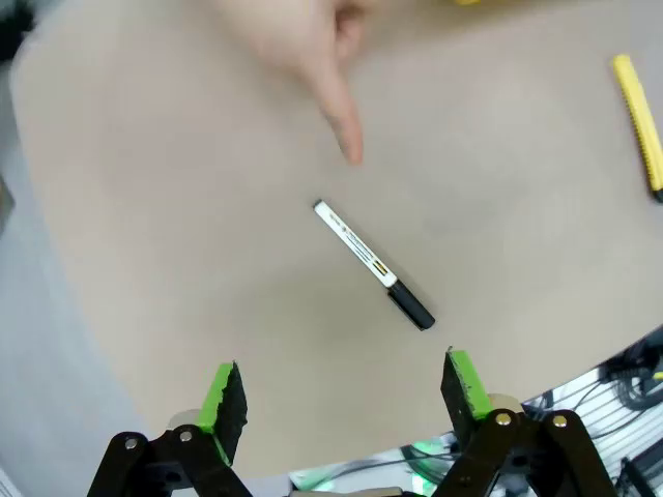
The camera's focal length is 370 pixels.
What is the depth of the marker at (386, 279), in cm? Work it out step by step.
Physical size ≈ 13.7 cm
Opposite edges: (317, 202), (429, 327)
Apparent size = √((429 - 317)² + (327 - 202)²) = 168 px
Depth = focal length × physical size / apparent size = 370 × 13.7 / 168 = 30.2 cm
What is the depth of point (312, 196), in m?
0.293
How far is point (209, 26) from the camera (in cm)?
26.6
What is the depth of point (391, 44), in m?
0.260
